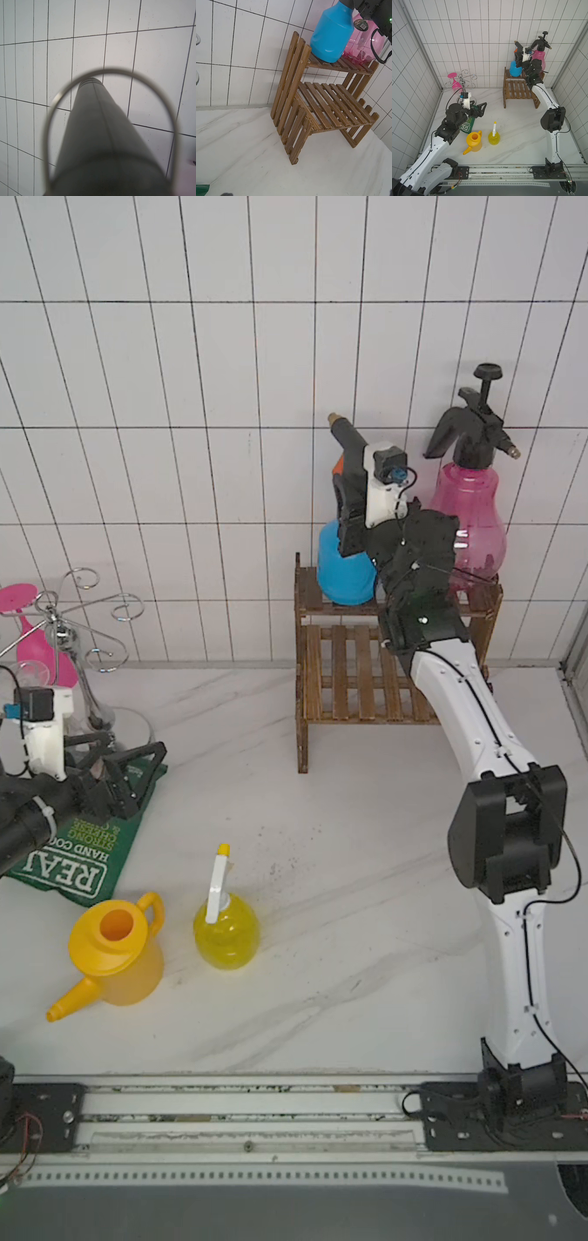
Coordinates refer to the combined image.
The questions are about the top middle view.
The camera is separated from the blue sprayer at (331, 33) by 38.3 centimetres.
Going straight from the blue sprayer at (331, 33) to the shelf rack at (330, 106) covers 20.5 centimetres.
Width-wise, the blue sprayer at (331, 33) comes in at 8.8 centimetres.
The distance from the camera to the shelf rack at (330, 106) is 50.5 centimetres.
